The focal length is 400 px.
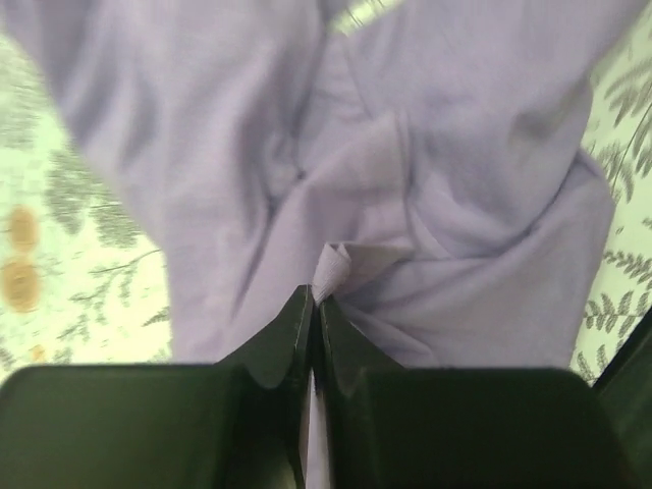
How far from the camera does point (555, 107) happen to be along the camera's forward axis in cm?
14.6

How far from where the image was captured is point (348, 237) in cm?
19.0

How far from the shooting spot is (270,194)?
0.653ft

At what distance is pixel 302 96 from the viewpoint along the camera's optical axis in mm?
200

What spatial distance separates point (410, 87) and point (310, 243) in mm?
94

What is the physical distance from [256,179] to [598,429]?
18.1 centimetres

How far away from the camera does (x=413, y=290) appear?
19.4cm

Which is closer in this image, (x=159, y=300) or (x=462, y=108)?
(x=462, y=108)

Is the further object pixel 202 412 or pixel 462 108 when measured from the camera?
pixel 462 108

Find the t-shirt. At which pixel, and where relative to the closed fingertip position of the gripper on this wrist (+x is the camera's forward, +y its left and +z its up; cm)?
(408, 173), offset (3.9, -4.4, 5.3)

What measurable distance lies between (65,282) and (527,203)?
0.286 m

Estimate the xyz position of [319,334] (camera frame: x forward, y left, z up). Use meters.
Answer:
(0.097, 0.000, -0.021)

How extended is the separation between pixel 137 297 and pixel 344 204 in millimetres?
157

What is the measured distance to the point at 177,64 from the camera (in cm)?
19.1

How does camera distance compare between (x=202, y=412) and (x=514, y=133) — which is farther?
(x=514, y=133)

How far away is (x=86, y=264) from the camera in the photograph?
0.875 ft

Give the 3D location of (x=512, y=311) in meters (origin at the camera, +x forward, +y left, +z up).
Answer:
(0.179, -0.088, -0.028)

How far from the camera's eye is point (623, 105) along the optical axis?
175 millimetres
